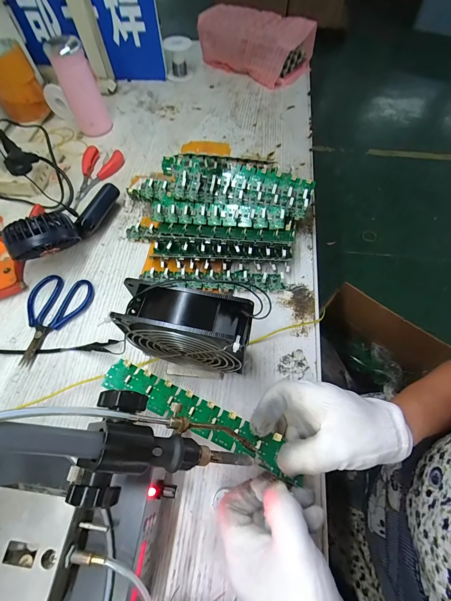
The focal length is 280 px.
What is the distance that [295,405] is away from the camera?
0.249 metres

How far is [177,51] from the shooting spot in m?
0.603

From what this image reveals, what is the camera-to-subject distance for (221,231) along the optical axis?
400mm

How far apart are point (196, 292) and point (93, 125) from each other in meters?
0.490

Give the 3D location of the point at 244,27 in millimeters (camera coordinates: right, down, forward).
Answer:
(38, -543, 562)

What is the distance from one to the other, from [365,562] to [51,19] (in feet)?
3.565

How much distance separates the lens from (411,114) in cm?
203.9

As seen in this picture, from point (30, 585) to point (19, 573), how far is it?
0.010 m

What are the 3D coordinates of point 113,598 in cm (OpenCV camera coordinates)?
(-7.9, 21.2, 20.1)

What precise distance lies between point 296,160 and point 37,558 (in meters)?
0.591

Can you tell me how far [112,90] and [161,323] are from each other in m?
0.647

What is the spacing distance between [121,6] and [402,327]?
102.8cm

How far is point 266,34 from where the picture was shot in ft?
1.817

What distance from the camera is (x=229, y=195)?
402 mm

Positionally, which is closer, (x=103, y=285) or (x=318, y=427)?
(x=318, y=427)

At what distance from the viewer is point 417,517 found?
25.5 cm

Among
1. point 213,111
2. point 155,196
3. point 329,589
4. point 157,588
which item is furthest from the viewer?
point 213,111

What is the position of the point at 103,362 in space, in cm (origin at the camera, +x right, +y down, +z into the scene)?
(-14.7, 7.5, 34.3)

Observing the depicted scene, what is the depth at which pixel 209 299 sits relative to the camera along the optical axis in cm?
24.3

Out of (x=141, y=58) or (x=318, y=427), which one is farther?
(x=141, y=58)

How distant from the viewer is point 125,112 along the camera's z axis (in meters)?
0.586

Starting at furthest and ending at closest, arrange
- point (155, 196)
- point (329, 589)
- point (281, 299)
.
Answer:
1. point (155, 196)
2. point (281, 299)
3. point (329, 589)
